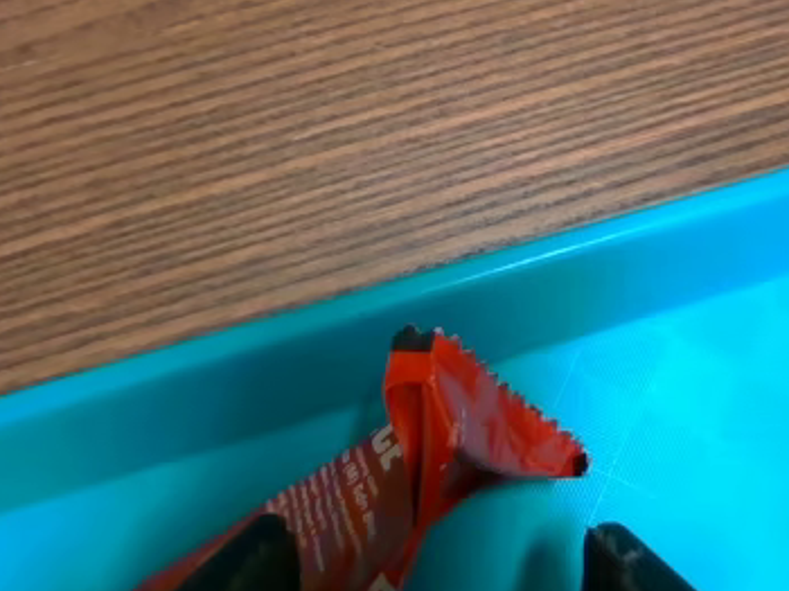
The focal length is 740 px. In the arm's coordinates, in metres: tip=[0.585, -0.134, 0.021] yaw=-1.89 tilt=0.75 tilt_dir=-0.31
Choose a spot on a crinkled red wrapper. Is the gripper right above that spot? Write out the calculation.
Crinkled red wrapper: at (467, 438)
Going straight down, the gripper lands at: (436, 545)
Error right in the picture ≈ 0.004 m
Error up in the picture ≈ 0.014 m
Picture right, in the arm's axes = (cos(yaw), sin(yaw)) = (cos(-1.89), sin(-1.89)) = (-0.314, -0.949)
Picture up, in the arm's axes = (-sin(yaw), cos(yaw)) = (0.949, -0.314)
Move = error right · picture right + error up · picture up = 0.004 · (-0.314, -0.949) + 0.014 · (0.949, -0.314) = (0.012, -0.008) m
New position = tip + move = (0.585, -0.134) + (0.012, -0.008) = (0.597, -0.142) m
Length of the move = √(0.012² + (-0.008)²) = 0.014 m
Lined up (within 0.02 m)? 0.014 < 0.02, so yes
